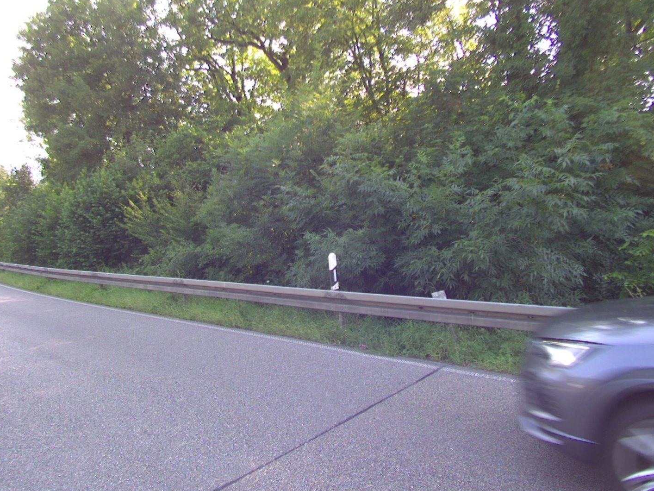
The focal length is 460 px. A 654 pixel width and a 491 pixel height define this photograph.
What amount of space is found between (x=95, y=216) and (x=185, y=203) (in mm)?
4245

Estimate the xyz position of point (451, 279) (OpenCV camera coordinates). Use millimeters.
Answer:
(1772, 472, 6852)

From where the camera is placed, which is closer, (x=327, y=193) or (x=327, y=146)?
(x=327, y=193)

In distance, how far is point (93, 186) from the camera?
57.8ft

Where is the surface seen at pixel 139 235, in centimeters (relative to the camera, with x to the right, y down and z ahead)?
(-627, -34, 1490)

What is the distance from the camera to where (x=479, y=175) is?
29.0 feet

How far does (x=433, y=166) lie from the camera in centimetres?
906

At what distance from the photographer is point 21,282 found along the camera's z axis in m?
15.9

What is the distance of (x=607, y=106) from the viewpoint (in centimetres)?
867

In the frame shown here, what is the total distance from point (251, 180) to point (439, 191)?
513 centimetres

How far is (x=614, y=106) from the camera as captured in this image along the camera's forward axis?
27.1 ft

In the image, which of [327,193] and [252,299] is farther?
[327,193]

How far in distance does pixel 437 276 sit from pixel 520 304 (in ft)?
3.71

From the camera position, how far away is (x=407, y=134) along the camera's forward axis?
11555mm

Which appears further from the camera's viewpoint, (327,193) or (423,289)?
(327,193)

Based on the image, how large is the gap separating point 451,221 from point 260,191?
5844mm

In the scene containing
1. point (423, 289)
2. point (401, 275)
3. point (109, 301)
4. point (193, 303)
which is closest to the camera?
point (423, 289)

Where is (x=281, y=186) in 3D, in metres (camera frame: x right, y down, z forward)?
(-1.06, -1.32, 10.59)

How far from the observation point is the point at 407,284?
761cm

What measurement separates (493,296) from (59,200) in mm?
19940

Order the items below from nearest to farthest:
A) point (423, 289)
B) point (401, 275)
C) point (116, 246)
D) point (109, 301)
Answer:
point (423, 289)
point (401, 275)
point (109, 301)
point (116, 246)

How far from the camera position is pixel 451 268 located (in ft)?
22.3

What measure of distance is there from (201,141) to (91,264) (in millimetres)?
7966
